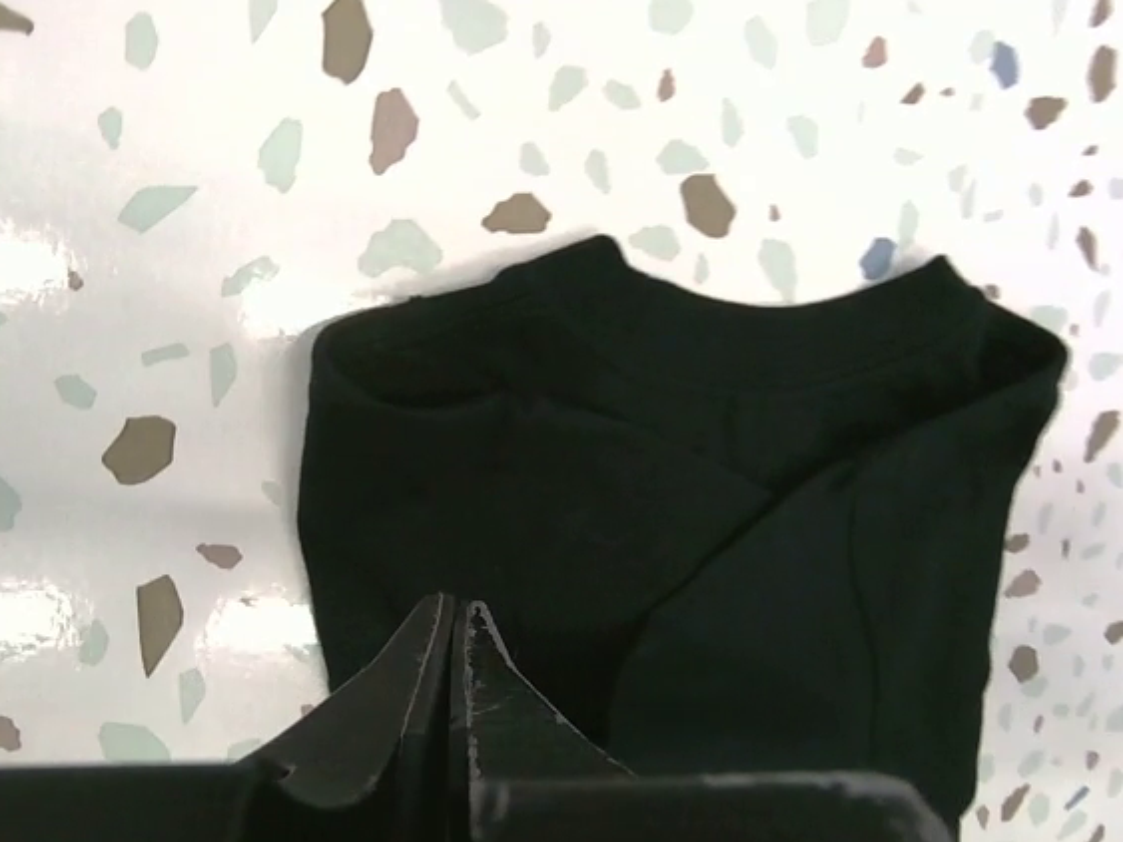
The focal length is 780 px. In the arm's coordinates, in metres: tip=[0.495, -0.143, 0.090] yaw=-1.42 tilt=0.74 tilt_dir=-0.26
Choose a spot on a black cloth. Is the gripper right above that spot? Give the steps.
Black cloth: pixel (721, 513)
Spot straight below the gripper: (381, 536)
Offset right in the picture ≈ 0.111 m
Offset up in the picture ≈ -0.002 m
Picture right, in the arm's axes = (cos(yaw), sin(yaw)) = (cos(-1.42), sin(-1.42)) = (0.150, -0.989)
Picture up, in the arm's axes = (-sin(yaw), cos(yaw)) = (0.989, 0.150)
Move = offset right × picture right + offset up × picture up = 0.111 × (0.150, -0.989) + (-0.002) × (0.989, 0.150) = (0.015, -0.110) m
Goal = tip + move = (0.495, -0.143) + (0.015, -0.110) = (0.510, -0.253) m
Distance to move = √(0.015² + (-0.110)²) = 0.111 m
Lined up (within 0.02 m)? 0.111 ≥ 0.02, so no
